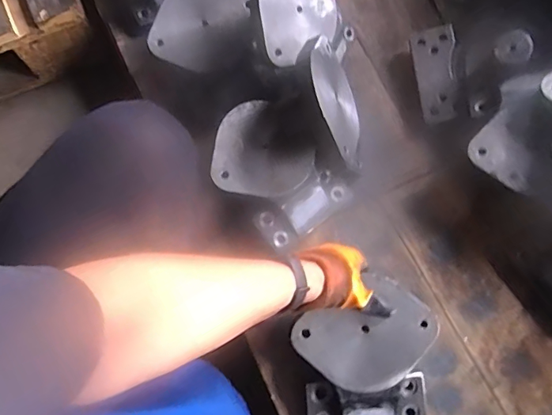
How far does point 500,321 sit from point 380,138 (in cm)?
31.4

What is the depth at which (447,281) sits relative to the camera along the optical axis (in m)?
0.643

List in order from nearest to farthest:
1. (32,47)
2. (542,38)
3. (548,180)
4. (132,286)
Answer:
(132,286), (548,180), (542,38), (32,47)

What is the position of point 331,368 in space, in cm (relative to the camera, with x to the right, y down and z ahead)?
(6.6, 19.0, 53.5)

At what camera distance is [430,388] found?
0.591 metres

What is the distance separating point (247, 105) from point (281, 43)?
95 millimetres

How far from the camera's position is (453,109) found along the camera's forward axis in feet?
2.214

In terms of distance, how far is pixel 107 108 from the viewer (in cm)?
34.0

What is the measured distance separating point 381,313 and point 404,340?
0.043 meters

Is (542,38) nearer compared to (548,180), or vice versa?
(548,180)

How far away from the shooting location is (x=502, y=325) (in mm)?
610

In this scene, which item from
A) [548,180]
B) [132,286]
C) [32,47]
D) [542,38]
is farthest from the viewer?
[32,47]

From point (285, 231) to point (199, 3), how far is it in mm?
357

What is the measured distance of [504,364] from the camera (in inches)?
23.55

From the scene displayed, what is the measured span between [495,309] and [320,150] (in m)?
0.322

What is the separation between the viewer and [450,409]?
0.584 meters

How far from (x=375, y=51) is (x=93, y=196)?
542mm

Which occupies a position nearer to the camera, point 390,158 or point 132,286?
point 132,286

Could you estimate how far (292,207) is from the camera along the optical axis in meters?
0.615

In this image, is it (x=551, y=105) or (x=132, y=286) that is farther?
(x=551, y=105)

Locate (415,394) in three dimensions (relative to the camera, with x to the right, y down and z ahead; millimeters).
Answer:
(175, 233, 566)

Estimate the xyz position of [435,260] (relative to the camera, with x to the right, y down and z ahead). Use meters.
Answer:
(0.231, 0.077, 0.656)

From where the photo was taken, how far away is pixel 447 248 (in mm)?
654
